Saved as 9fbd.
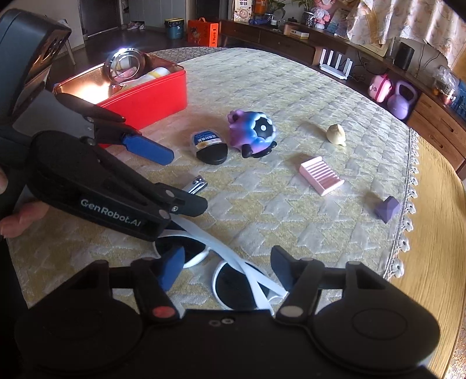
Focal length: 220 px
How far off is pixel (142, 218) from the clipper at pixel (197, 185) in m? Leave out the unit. 0.104
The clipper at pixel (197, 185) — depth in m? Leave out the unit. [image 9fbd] 0.207
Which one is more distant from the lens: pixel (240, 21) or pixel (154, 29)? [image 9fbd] pixel (154, 29)
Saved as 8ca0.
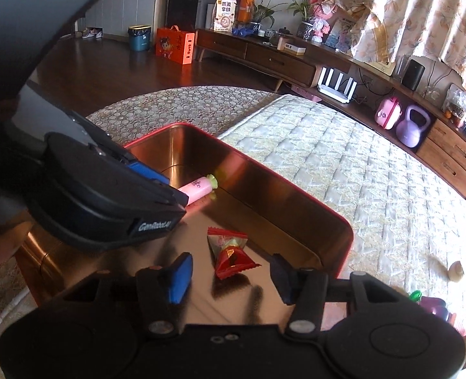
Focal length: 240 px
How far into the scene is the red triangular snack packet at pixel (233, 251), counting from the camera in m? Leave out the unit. 0.165
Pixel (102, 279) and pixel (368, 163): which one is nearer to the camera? pixel (102, 279)
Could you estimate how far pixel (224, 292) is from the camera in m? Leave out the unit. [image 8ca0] 0.173
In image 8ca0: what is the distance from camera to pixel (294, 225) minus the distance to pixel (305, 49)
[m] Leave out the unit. -1.275
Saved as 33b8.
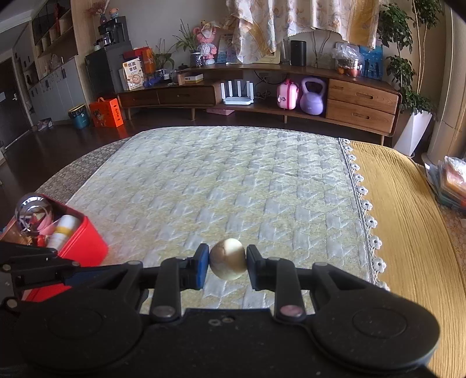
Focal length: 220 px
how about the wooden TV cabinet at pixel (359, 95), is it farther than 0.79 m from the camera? Yep.
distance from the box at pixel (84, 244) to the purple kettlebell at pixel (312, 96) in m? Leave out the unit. 1.505
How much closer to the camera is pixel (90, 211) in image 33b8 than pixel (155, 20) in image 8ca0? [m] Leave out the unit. 1.734
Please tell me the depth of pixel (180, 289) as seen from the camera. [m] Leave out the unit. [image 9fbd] 0.155
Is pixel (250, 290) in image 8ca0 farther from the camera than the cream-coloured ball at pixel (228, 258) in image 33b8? Yep.
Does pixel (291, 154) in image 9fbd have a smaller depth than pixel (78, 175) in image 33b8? Yep.
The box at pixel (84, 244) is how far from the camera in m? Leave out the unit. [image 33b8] 0.218
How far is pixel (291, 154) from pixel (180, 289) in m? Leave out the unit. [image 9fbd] 0.197
